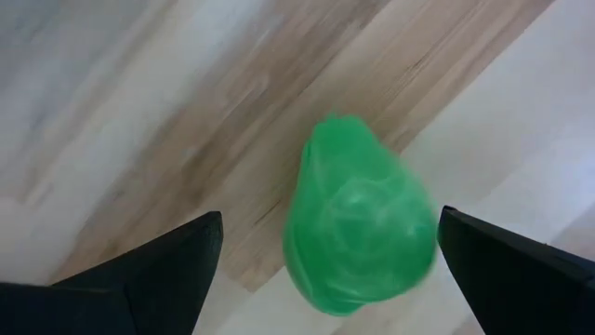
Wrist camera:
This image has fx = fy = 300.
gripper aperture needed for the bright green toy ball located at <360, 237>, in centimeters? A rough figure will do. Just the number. 4
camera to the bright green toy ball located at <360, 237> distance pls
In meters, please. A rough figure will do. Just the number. 0.08
